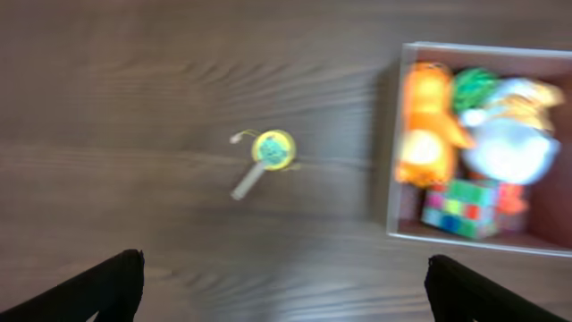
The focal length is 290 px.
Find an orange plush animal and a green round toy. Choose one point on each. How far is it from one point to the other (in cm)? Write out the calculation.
Orange plush animal: pixel (433, 135), depth ≈ 30.3 cm
Green round toy: pixel (475, 80), depth ≈ 32.7 cm
Gap in the image plane ≈ 8.9 cm
Depth gap = 32.7 − 30.3 = 2.4 cm
Total distance = √(gap in the image plane² + depth gap²) = √(8.9² + 2.4²) = 9.2 cm
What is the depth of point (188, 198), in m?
0.393
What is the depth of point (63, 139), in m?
0.406
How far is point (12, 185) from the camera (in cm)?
41.2
